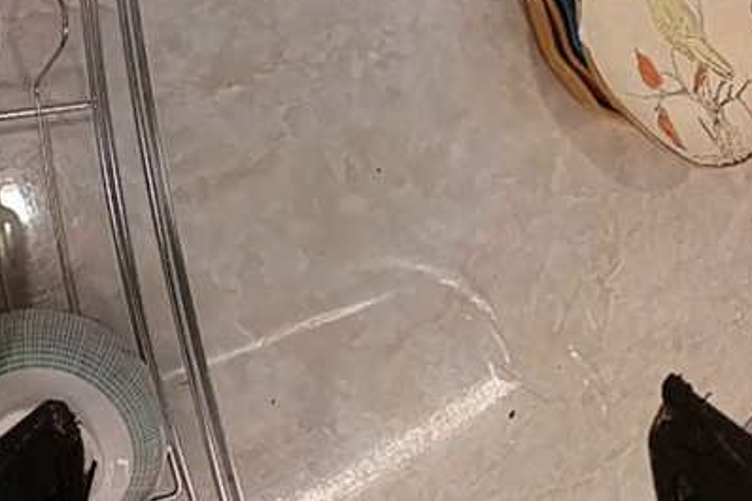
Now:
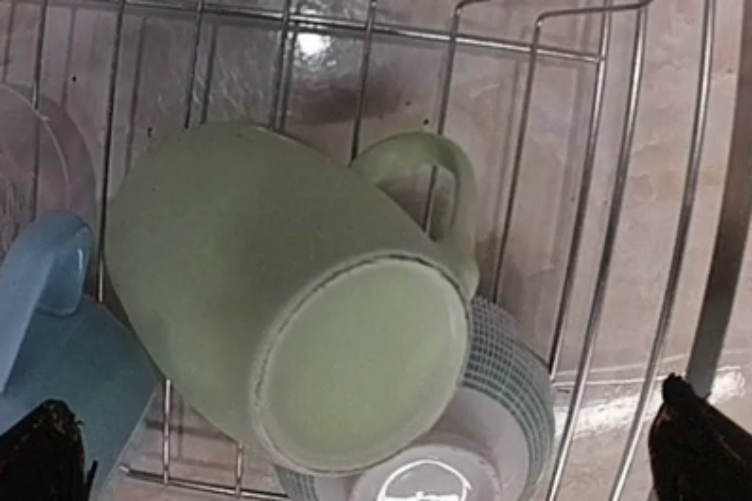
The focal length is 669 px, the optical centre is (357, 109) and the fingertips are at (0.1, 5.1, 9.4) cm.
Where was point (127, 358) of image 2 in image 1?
out of view
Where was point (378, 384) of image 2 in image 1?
out of view
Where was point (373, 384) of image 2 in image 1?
out of view
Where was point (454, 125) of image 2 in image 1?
[10, 189]
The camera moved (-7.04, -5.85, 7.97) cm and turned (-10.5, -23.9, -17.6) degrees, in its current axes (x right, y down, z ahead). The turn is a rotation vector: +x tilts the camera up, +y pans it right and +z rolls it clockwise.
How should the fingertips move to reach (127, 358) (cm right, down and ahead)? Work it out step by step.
Match in image 1: out of view, so can't triangulate
Estimated depth ≈ 21.9 cm
Right of the camera ≈ -8.2 cm
Down from the camera ≈ 8.9 cm
Offset = (right, down, depth) − fingertips = (-8.2, 8.9, 21.9) − (0.1, 5.1, 9.4) = (-8.3, 3.8, 12.5) cm
Would closing now pinch that exact spot? no
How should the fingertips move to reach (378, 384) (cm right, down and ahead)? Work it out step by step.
Match in image 1: out of view, so can't triangulate
Estimated depth ≈ 14.0 cm
Right of the camera ≈ 0.5 cm
Down from the camera ≈ 6.1 cm
Offset = (right, down, depth) − fingertips = (0.5, 6.1, 14.0) − (0.1, 5.1, 9.4) = (0.4, 1.0, 4.6) cm
Would closing now pinch that exact spot? no
